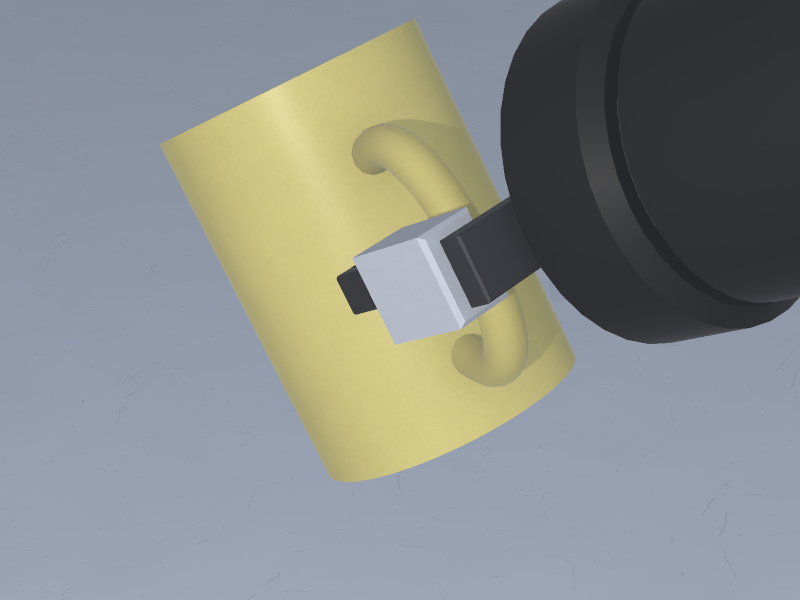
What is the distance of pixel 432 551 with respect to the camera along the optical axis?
752mm

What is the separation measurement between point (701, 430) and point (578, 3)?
0.591 meters

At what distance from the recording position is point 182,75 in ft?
4.928

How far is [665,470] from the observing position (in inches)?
32.37

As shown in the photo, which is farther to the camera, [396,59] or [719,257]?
[396,59]

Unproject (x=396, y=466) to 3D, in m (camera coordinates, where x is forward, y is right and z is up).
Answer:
(0.371, -0.001, -0.040)

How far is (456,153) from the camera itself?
37.2cm

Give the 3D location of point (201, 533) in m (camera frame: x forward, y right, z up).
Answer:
(0.765, -0.097, -0.115)

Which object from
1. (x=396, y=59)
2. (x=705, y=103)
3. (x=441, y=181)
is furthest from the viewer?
(x=396, y=59)

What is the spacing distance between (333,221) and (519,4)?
4.777ft

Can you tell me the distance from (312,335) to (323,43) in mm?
1276

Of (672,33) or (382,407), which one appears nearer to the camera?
(672,33)

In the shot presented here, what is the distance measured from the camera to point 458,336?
0.364 m

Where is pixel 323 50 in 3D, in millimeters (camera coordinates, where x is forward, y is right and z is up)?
(1587, -78, 254)

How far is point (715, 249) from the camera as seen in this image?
27.8 centimetres

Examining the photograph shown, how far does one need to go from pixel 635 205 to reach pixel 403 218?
8.7cm

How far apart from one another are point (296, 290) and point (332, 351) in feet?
0.055

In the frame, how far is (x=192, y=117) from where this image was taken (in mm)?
1380

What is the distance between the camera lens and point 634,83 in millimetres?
278

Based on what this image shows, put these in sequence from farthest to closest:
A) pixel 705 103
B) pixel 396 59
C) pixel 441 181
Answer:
1. pixel 396 59
2. pixel 441 181
3. pixel 705 103

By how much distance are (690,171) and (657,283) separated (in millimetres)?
26

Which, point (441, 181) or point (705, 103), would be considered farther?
point (441, 181)

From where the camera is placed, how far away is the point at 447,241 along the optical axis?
297 mm
